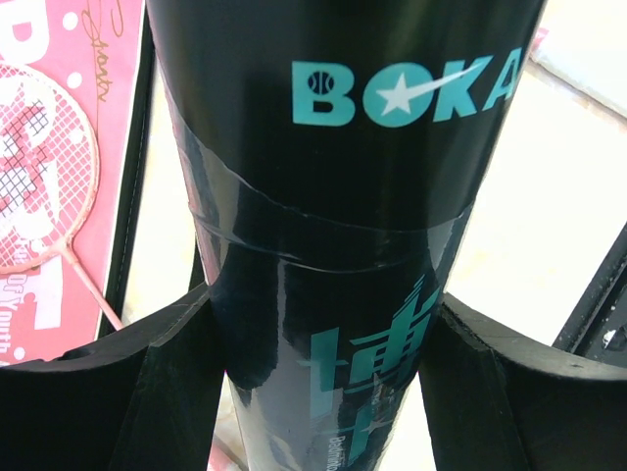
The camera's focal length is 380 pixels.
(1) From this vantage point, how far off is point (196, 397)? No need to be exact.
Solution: The photo places point (196, 397) at a depth of 108 mm.
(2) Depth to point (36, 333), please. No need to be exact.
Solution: The distance from the camera to point (36, 333) is 367 mm.
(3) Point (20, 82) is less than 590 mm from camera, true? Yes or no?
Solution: yes
